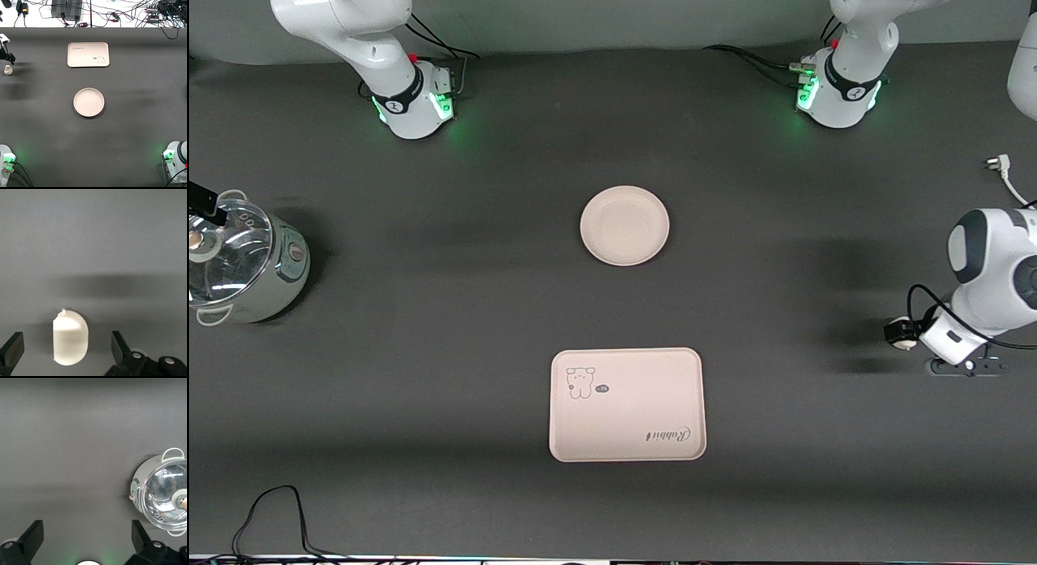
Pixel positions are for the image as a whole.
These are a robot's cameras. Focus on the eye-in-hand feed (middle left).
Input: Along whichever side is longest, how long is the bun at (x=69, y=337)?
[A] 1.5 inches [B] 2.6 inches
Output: B
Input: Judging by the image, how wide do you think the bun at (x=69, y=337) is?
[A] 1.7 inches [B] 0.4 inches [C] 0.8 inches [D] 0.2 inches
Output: A
